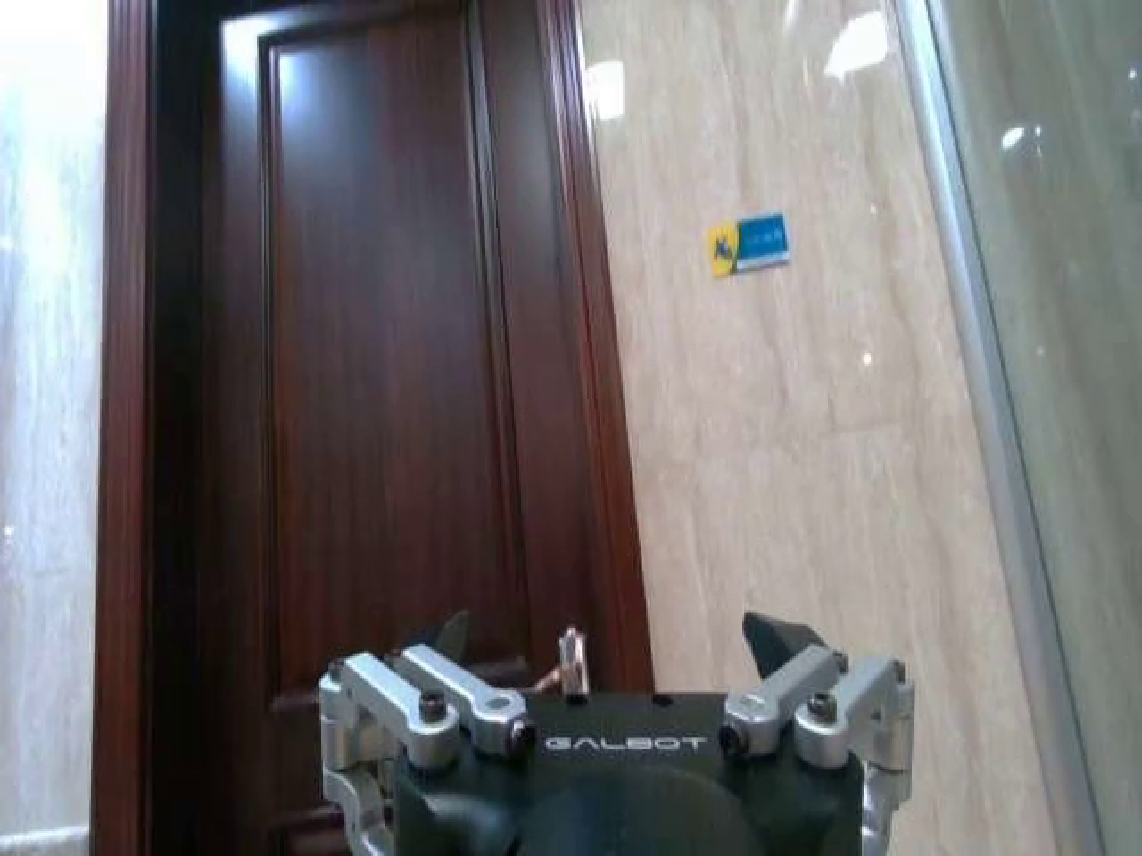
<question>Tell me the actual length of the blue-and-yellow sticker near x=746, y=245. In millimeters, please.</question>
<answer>It comes to about 126 mm.</answer>
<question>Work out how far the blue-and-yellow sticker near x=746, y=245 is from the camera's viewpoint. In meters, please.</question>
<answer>The camera is 0.902 m from the blue-and-yellow sticker near x=746, y=245.</answer>
